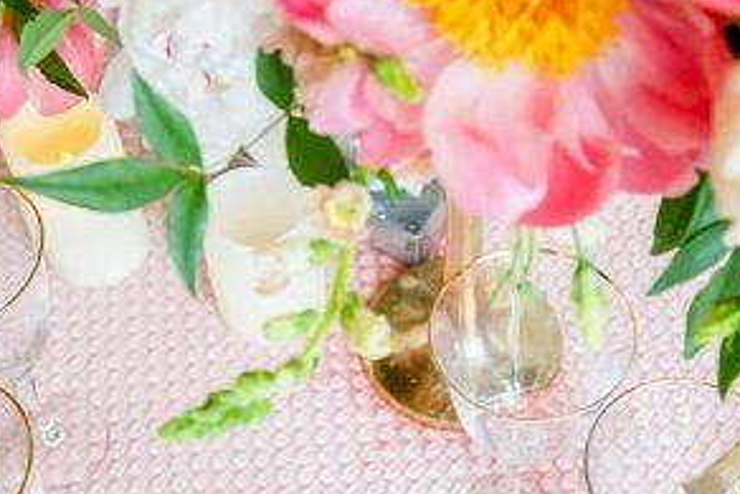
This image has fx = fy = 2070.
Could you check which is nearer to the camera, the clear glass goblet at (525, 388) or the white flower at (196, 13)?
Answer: The white flower, it seems.
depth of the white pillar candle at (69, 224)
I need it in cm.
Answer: I'd say 114.0 cm.
